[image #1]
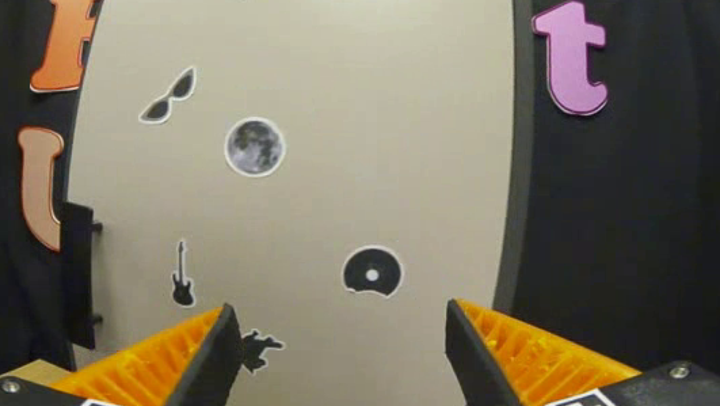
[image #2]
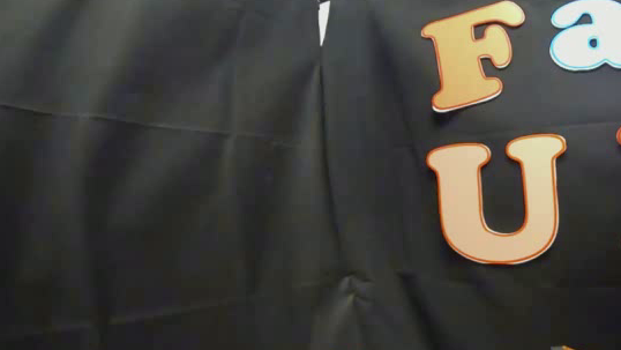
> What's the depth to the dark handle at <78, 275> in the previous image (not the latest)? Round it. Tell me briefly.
The dark handle at <78, 275> in the previous image (not the latest) sits about 34 cm away.
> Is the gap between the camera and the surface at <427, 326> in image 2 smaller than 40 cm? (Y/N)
N
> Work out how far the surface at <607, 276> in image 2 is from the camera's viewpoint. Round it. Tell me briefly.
The surface at <607, 276> in image 2 sits about 51 cm away.
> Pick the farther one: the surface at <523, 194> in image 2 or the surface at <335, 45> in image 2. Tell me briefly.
That's the surface at <335, 45> in image 2.
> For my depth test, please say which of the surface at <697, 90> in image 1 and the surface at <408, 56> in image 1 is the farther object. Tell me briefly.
I'd go with the surface at <697, 90> in image 1.
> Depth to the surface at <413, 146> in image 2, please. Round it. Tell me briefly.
88 cm from the camera.
